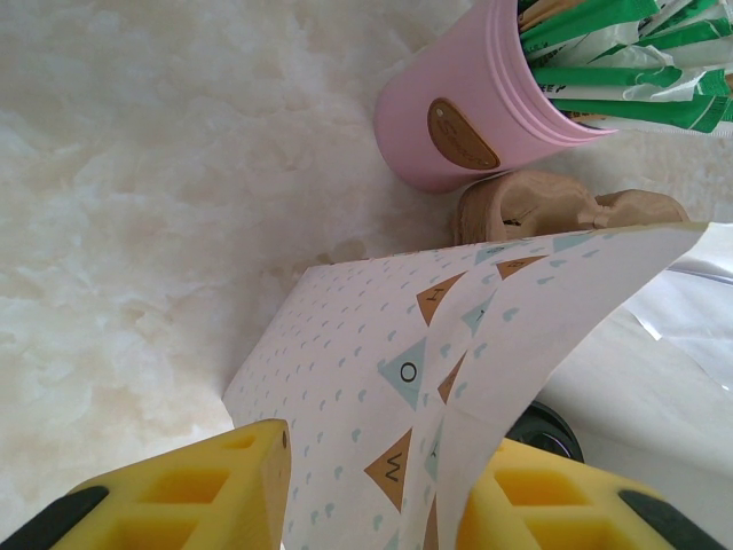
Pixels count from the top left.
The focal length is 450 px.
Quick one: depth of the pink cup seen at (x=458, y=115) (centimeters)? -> About 26.7 cm.
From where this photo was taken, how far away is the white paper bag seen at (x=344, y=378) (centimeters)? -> It's 16.3 cm away.
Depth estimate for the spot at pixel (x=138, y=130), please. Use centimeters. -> About 28.8 cm from the camera.
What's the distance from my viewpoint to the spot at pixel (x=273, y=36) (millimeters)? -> Estimated at 325 mm.
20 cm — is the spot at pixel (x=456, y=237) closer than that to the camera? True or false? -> False.
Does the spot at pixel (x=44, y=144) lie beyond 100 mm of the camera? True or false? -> True.
